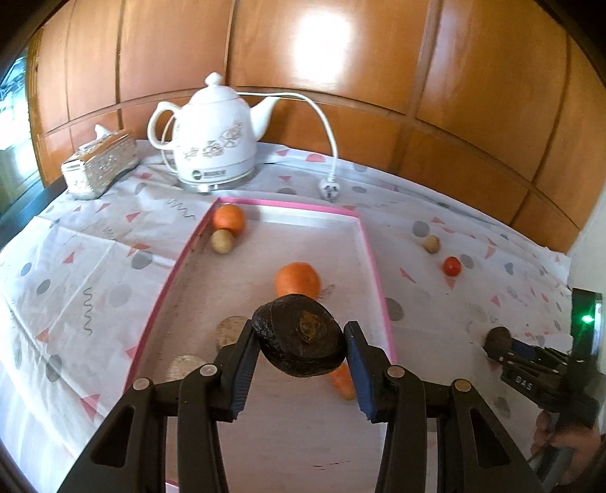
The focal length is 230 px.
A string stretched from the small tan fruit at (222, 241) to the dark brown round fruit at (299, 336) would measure 16.3 centimetres.
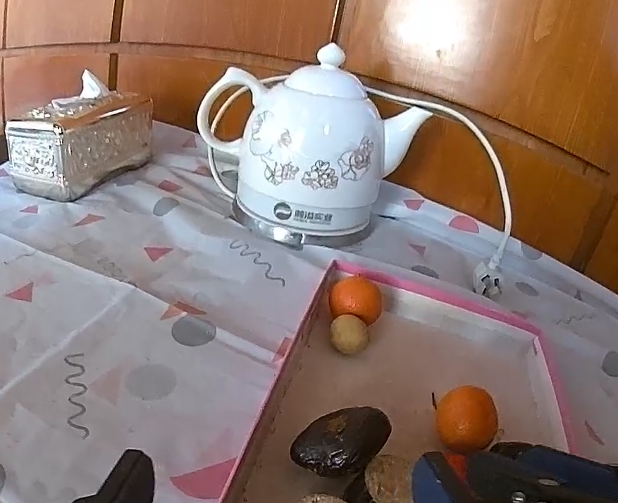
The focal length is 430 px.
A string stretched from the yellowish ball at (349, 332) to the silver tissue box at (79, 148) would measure 36.0 centimetres.
